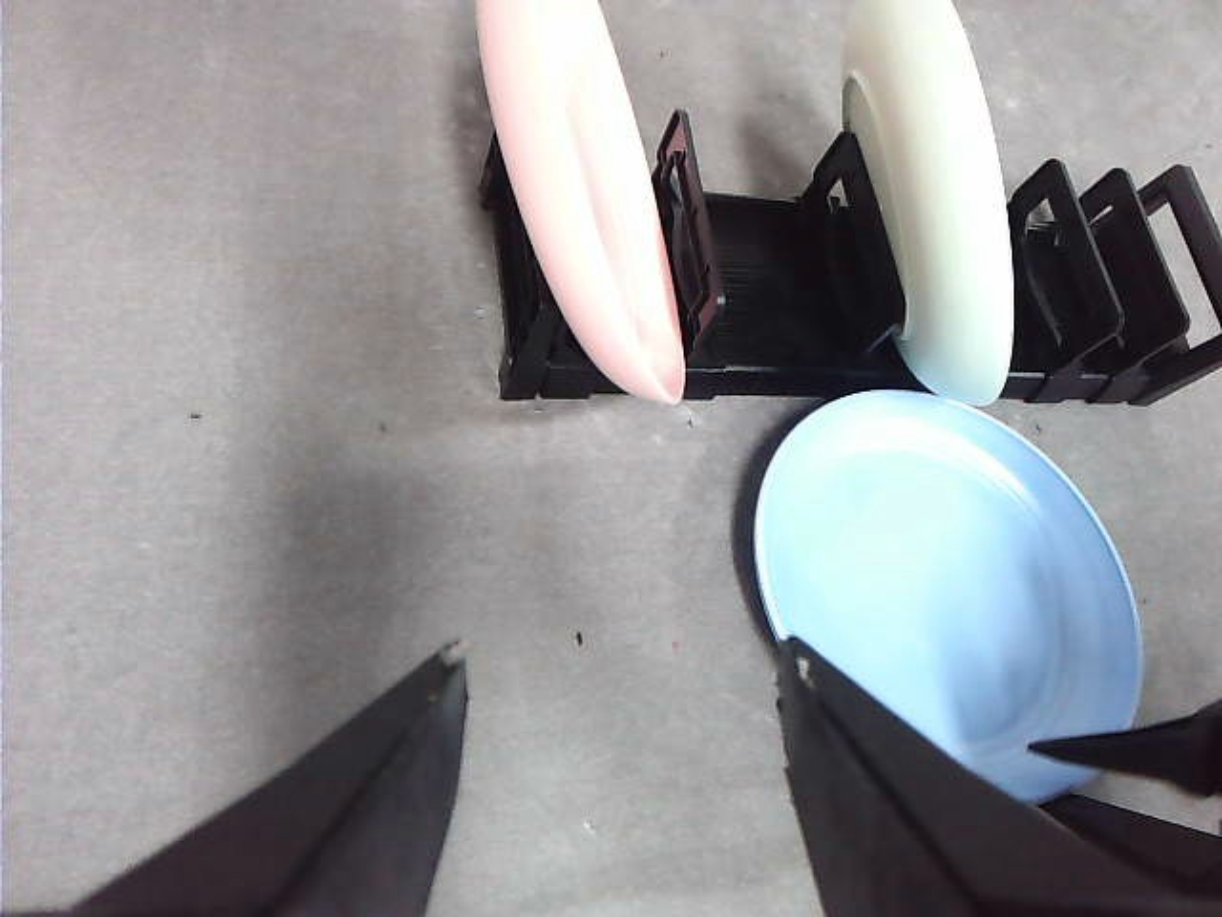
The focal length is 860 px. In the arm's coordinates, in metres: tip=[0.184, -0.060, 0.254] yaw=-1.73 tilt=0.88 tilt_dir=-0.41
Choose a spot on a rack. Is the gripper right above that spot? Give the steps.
Rack: at (764, 306)
Spot straight below the gripper: (445, 825)
Offset right in the image ~ 0.141 m
Offset up in the image ~ 0.253 m
Image right, in the arm's axes = (cos(yaw), sin(yaw)) = (cos(-1.73), sin(-1.73)) = (-0.159, -0.987)
Image up, in the arm's axes = (-sin(yaw), cos(yaw)) = (0.987, -0.159)
Move = offset right * image right + offset up * image up = 0.141 * (-0.159, -0.987) + 0.253 * (0.987, -0.159) = (0.227, -0.179) m
Goal = tip + move = (0.184, -0.060) + (0.227, -0.179) = (0.411, -0.239) m
Length of the move = sqrt(0.227**2 + (-0.179)**2) = 0.289 m
Lined up (within 0.02 m)? 0.289 >= 0.02, so no
